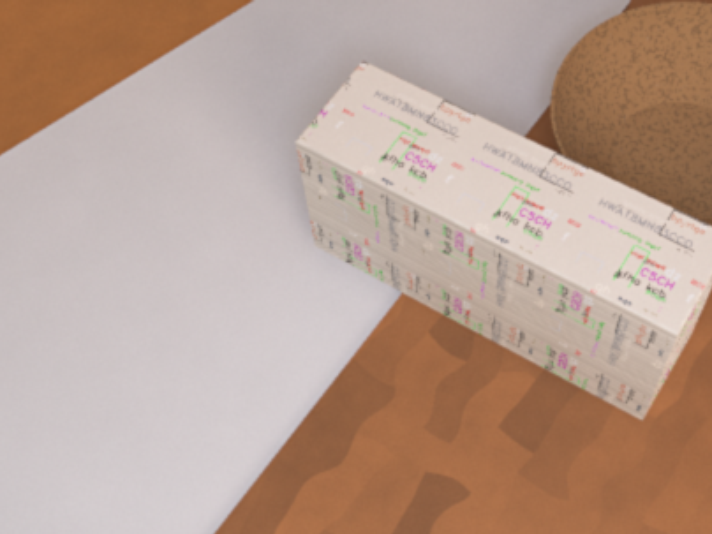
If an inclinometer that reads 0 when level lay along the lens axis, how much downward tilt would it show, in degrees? 59°
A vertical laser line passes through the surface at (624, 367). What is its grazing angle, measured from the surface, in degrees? 0°
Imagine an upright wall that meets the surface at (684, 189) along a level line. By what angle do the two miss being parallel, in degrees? 90°
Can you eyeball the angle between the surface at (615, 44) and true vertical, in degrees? 35°
